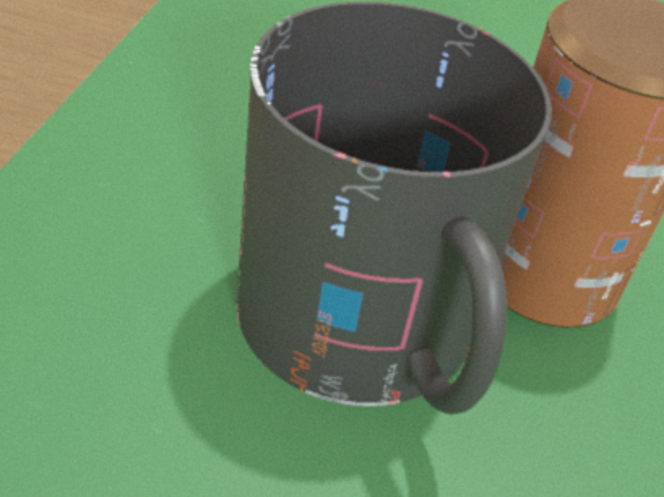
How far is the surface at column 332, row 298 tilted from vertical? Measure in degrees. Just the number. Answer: 0
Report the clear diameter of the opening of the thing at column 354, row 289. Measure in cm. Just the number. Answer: 9.3
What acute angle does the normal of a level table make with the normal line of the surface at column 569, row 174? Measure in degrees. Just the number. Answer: 90
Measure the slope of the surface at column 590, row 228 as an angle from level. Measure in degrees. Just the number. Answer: 90
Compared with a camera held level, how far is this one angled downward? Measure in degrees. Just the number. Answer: 44
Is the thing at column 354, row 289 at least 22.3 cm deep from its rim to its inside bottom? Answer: nope
